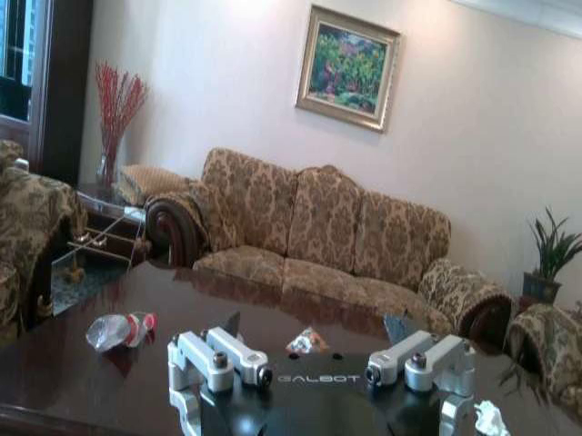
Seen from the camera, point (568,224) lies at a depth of 108.2 inches.
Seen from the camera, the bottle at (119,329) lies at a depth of 27.5 inches.
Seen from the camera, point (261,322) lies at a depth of 42.2 inches.
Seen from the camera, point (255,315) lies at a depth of 43.9 inches.
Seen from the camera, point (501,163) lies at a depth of 106.1 inches.
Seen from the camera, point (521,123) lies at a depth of 105.2 inches.
